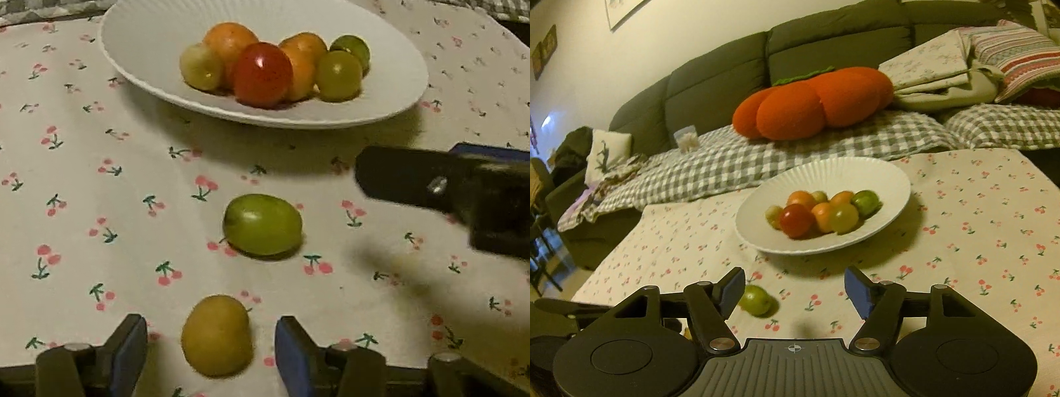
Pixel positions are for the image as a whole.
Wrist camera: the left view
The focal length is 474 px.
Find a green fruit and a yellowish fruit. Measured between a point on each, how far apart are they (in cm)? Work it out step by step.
Green fruit: pixel (262, 226), depth: about 19.9 cm
Yellowish fruit: pixel (216, 344), depth: about 15.9 cm
Gap in the image plane: about 4.4 cm
Depth gap = 19.9 - 15.9 = 4.0 cm
Distance = sqrt(gap in the image plane^2 + depth gap^2) = sqrt(4.4^2 + 4.0^2) = 5.9 cm
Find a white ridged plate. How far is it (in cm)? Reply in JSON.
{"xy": [155, 17], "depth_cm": 31.2}
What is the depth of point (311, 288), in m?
0.202
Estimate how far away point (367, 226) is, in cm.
22.9
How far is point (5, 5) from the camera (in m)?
0.335
